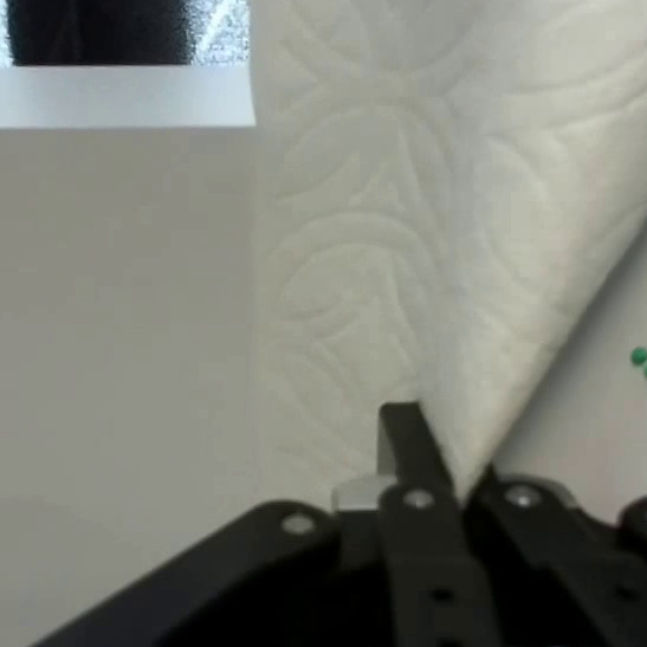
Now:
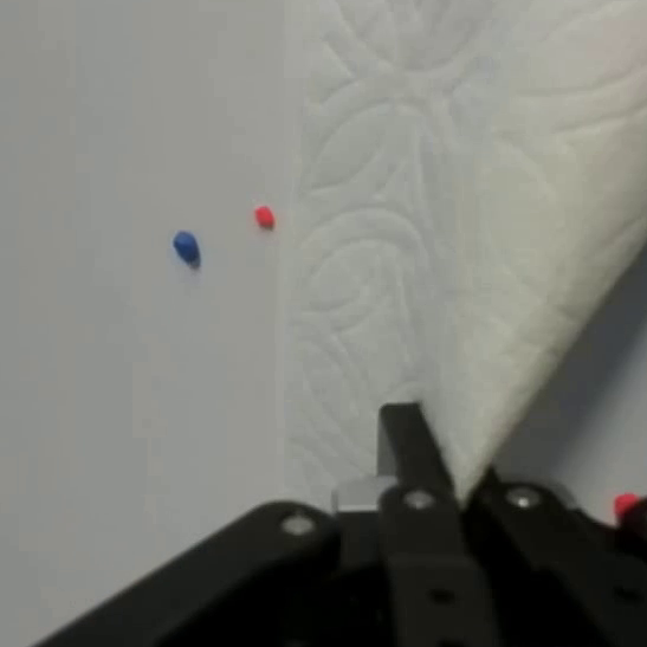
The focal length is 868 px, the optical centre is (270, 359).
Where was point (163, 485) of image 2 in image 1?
out of view
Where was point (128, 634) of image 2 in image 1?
on the gripper
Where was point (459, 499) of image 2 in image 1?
on the gripper
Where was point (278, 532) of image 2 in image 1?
on the gripper
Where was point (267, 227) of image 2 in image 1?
out of view
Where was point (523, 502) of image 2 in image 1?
on the gripper
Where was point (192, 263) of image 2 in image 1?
out of view
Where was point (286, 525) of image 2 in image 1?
on the gripper
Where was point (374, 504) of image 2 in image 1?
on the gripper
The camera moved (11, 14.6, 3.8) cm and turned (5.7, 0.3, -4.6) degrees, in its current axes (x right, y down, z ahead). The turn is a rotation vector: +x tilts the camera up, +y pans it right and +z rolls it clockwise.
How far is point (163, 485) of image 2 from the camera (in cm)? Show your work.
In image 1: out of view, so can't triangulate
Depth by eye ~ 21.5 cm
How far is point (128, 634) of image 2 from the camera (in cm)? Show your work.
In image 1: it moves with the camera, so can't triangulate
Depth by eye ~ 9.8 cm
